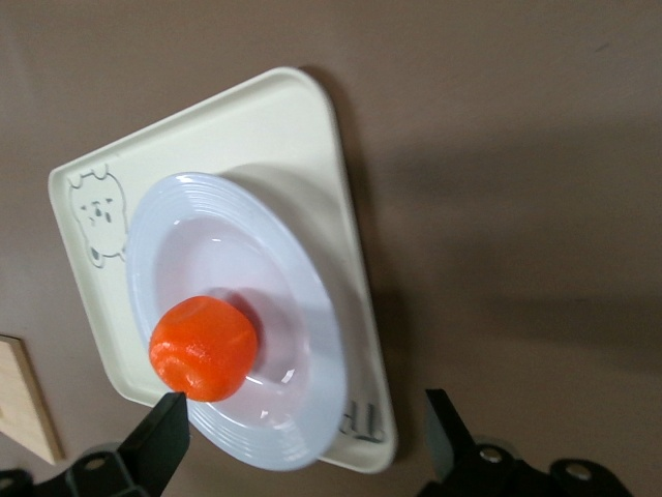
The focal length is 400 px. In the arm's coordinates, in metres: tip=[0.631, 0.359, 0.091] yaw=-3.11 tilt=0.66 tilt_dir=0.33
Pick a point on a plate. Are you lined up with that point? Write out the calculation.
Plate: pixel (203, 238)
Spot straight below the gripper: (408, 311)
Offset right in the image ≈ -0.162 m
Offset up in the image ≈ 0.025 m
Image right, in the arm's axes = (cos(yaw), sin(yaw)) = (cos(-3.11), sin(-3.11)) = (-1.000, -0.032)
Image up, in the arm's axes = (-sin(yaw), cos(yaw)) = (0.032, -1.000)
Move = offset right × image right + offset up × image up = -0.162 × (-1.000, -0.032) + 0.025 × (0.032, -1.000) = (0.163, -0.020) m
New position = tip + move = (0.631, 0.359) + (0.163, -0.020) = (0.794, 0.339) m
Length of the move = √(0.163² + (-0.020)²) = 0.164 m
Lined up (within 0.02 m)? 0.164 ≥ 0.02, so no
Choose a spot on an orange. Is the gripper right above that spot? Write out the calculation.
Orange: pixel (203, 344)
Spot straight below the gripper: (408, 311)
Offset right in the image ≈ -0.108 m
Offset up in the image ≈ -0.025 m
Image right, in the arm's axes = (cos(yaw), sin(yaw)) = (cos(-3.11), sin(-3.11)) = (-1.000, -0.032)
Image up, in the arm's axes = (-sin(yaw), cos(yaw)) = (0.032, -1.000)
Move = offset right × image right + offset up × image up = -0.108 × (-1.000, -0.032) + (-0.025) × (0.032, -1.000) = (0.107, 0.028) m
New position = tip + move = (0.631, 0.359) + (0.107, 0.028) = (0.738, 0.387) m
Length of the move = √(0.107² + 0.028²) = 0.111 m
Lined up (within 0.02 m)? 0.111 ≥ 0.02, so no
